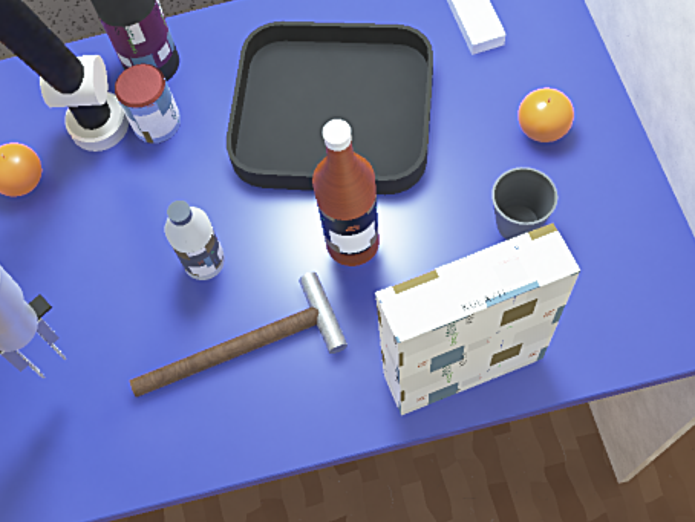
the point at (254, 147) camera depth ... 1.38 meters.
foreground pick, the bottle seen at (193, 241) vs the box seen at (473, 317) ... The box.
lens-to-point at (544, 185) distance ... 1.25 meters.
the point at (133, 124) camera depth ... 1.35 meters.
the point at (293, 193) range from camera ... 1.35 meters.
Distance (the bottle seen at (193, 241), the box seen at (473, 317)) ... 0.41 meters.
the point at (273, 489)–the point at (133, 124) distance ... 0.99 meters.
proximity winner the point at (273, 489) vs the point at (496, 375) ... The point at (496, 375).
